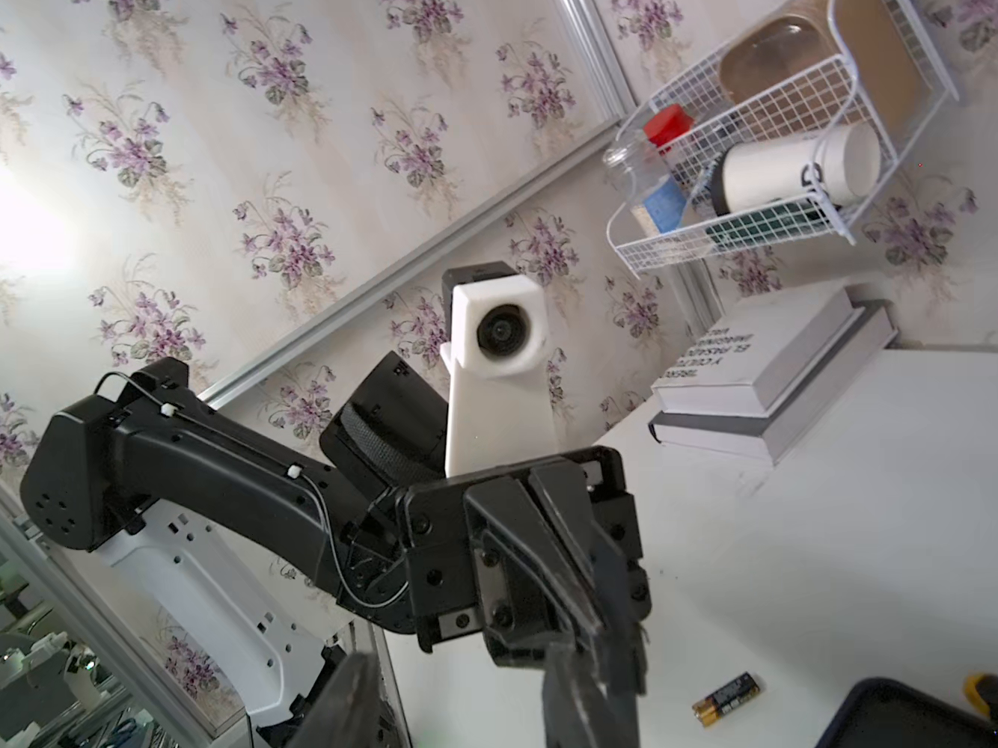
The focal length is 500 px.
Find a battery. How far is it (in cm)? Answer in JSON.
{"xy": [739, 688], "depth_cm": 37.7}
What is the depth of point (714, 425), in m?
0.61
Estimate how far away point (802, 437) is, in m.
0.57
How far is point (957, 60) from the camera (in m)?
0.47
